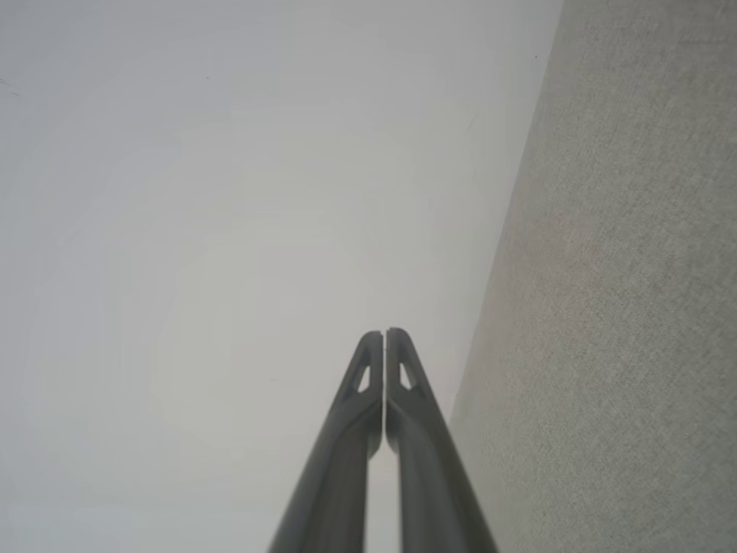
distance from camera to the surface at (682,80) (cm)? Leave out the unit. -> 15.4
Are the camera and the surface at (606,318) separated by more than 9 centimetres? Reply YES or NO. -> YES.
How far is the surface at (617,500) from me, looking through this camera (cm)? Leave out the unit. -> 18.3
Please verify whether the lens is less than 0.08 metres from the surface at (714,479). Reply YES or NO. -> NO.
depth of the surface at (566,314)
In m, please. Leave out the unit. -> 0.237
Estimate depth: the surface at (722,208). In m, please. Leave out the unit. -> 0.134
